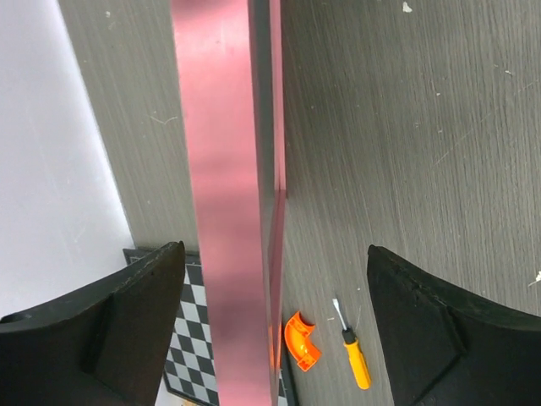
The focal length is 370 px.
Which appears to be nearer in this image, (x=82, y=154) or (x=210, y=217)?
(x=210, y=217)

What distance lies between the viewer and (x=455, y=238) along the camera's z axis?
368mm

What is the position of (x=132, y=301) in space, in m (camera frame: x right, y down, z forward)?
(-0.036, 0.026, 0.096)

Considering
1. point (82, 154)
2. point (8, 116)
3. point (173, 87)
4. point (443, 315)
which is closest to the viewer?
point (443, 315)

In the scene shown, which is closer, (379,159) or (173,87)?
(379,159)

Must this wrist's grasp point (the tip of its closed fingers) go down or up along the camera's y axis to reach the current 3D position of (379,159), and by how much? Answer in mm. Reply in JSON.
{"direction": "up", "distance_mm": 65}

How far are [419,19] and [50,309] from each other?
359mm

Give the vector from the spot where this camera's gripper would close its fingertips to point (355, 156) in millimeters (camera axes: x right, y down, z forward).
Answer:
(91, -70, 248)

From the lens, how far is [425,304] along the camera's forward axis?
8.6cm

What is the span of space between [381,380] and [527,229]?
26.8 centimetres

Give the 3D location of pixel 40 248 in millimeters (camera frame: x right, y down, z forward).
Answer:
(-357, 70, 573)

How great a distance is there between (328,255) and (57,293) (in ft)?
1.453

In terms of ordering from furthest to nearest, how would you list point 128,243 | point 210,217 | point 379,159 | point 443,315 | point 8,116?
point 128,243 > point 8,116 > point 379,159 > point 210,217 > point 443,315

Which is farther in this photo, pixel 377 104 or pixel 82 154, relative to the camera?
pixel 82 154

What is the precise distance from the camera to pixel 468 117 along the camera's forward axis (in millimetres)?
328

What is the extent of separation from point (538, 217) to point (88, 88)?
2.126ft

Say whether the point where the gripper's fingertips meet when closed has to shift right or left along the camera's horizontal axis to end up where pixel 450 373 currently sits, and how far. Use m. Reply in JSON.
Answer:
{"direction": "right", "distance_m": 0.036}

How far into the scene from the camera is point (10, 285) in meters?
0.538

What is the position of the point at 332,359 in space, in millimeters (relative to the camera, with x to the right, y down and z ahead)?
(87, 220, 506)

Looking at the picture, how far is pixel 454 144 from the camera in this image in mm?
341

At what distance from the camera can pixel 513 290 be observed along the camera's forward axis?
35.2 cm

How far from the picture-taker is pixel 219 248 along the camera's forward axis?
0.356ft

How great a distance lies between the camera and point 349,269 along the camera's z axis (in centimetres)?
44.7

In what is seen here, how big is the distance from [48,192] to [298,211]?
16.06 inches

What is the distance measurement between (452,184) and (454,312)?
315 millimetres

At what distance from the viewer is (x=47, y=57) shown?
1.943ft

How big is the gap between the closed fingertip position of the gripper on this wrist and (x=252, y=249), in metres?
0.042
